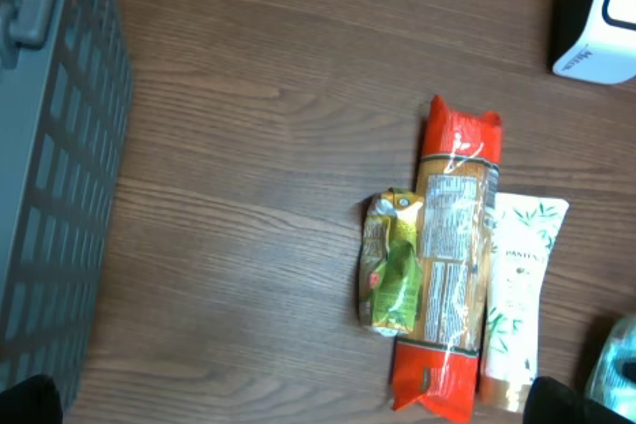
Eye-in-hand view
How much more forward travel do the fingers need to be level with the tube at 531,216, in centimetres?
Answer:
Only counting the approach direction, the tube at 531,216 is forward of the fingertip plane by 33.8 centimetres.
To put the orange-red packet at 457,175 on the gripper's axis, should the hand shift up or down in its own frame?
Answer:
For pointing at the orange-red packet at 457,175, the required vertical shift in the tool frame is down.
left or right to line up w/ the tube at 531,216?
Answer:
Aligning the TCP with the tube at 531,216 requires a shift to the right.
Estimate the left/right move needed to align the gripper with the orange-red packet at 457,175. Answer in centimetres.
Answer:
To be in line with the orange-red packet at 457,175, the fingertips should slide 16.3 centimetres to the right.
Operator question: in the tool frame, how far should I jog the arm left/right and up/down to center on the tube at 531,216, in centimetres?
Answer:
To center the tube at 531,216 on the tool axis, the gripper moves 24.5 centimetres to the right and 9.7 centimetres down.
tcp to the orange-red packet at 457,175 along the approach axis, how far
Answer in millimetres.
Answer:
Along the tool axis, the orange-red packet at 457,175 sits beyond the tool tip by 335 millimetres.
